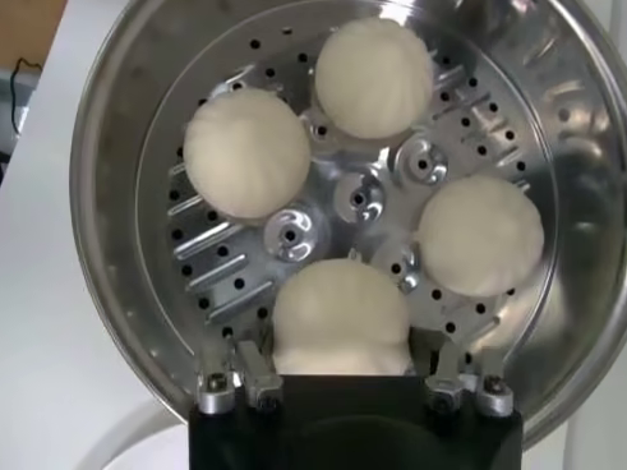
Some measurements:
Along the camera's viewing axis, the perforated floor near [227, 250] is 0.266 metres out.
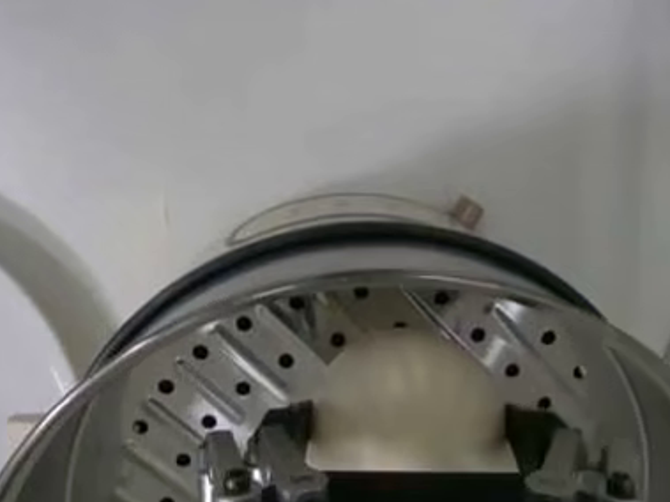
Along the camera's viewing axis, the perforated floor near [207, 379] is 0.258 metres out.
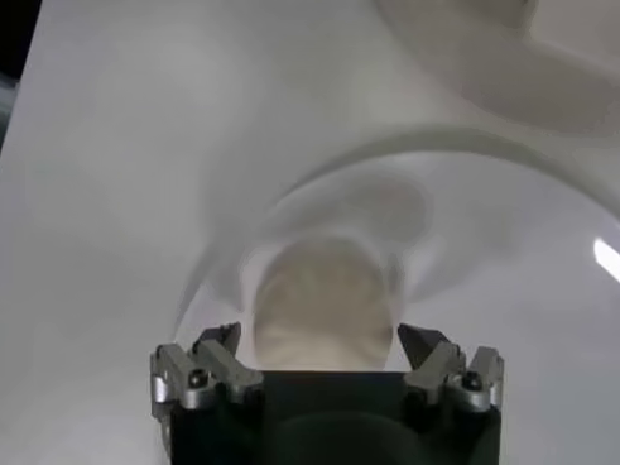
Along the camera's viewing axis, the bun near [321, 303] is 0.225 metres out.
